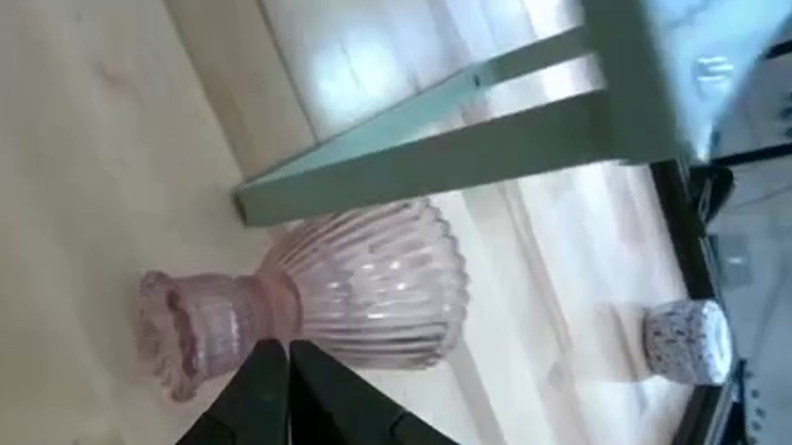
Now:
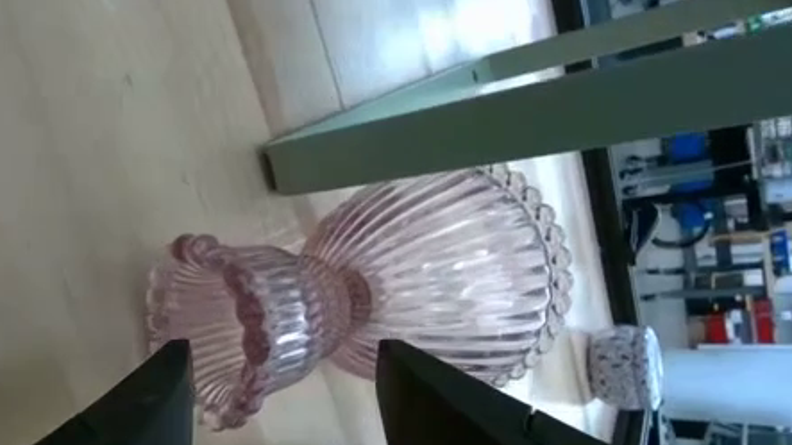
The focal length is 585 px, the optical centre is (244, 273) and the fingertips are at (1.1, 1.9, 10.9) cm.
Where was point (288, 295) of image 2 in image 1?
[219, 311]
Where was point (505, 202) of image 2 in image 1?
[416, 229]
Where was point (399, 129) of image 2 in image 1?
[337, 175]
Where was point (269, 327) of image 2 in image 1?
[199, 335]
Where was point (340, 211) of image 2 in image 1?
[284, 241]
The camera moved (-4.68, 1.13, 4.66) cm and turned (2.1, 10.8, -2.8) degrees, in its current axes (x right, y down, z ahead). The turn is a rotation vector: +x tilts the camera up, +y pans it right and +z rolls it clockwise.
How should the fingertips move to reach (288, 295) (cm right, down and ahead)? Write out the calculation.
Same point in image 1: (219, 311)
Lens distortion: small
Without the rotation = (219, 311) rotated by (-2.1, -10.8, 2.8) degrees = (104, 330)
Disparity in x = 104 - 288 = -184 px
Pixels from centre = 104 - 244 = -140 px
Depth = (focal length * move right - pixels from centre * move ahead) / disparity = (585 * (-4.68) - (-140) * 4.66) / (-184) = (-2737.8 - (-652.4)) / (-184) = -2085.4 / (-184) = 11.3 cm
Right of the camera = (x - centre x) * depth / focal length = (288 - 244) * 11.3 / 585 = 0.8 cm
Down from the camera = (y - centre y) * depth / focal length = (295 - 273) * 11.3 / 585 = 0.4 cm
Offset = (right, down, depth) - fingertips = (0.8, 0.4, 11.3) - (1.1, 1.9, 10.9) = (-0.3, -1.5, 0.4) cm
Would closing now pinch that exact spot? maybe
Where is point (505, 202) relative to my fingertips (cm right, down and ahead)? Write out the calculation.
Same point in image 1: (416, 229)
Lens distortion: small
Without the rotation = (416, 229) rotated by (-2.1, -10.8, 2.8) degrees = (302, 257)
Disparity in x = 302 - 505 = -203 px
Pixels from centre = 302 - 244 = 58 px
Depth = (focal length * move right - pixels from centre * move ahead) / disparity = (585 * (-4.68) - 58 * 4.66) / (-203) = (-2737.8 - 270.28) / (-203) = -3008.08 / (-203) = 14.8 cm
Right of the camera = (x - centre x) * depth / focal length = (505 - 244) * 14.8 / 585 = 6.6 cm
Down from the camera = (y - centre y) * depth / focal length = (202 - 273) * 14.8 / 585 = -1.8 cm
Offset = (right, down, depth) - fingertips = (6.6, -1.8, 14.8) - (1.1, 1.9, 10.9) = (5.5, -3.7, 3.9) cm
Would closing now pinch that exact spot? no
